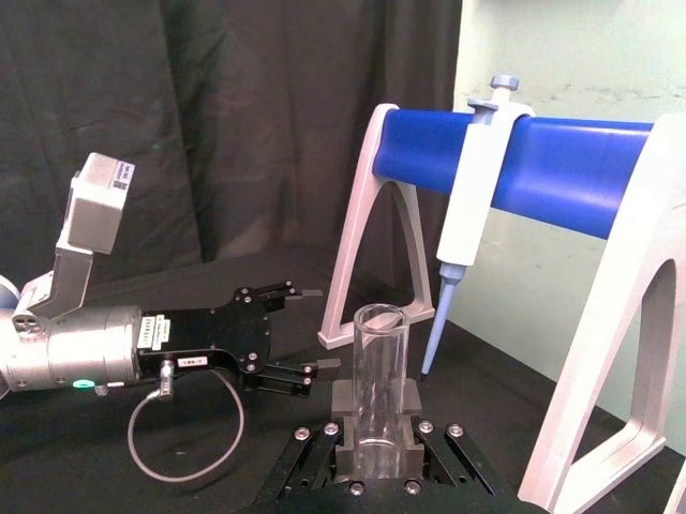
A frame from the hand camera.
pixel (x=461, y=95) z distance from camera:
81 centimeters.
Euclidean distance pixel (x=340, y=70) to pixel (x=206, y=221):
35 centimeters.
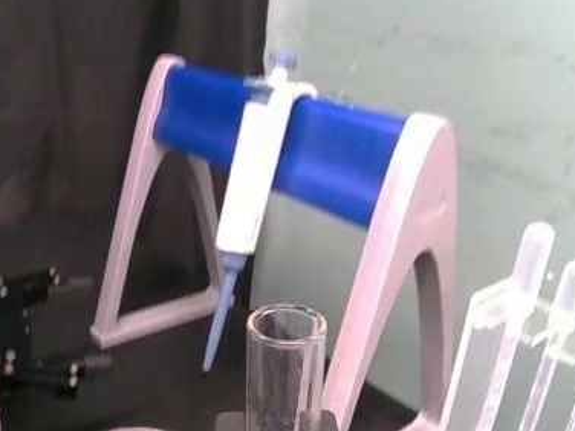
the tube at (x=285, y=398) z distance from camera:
13 centimeters.
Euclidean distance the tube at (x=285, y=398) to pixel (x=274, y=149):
29 centimeters.
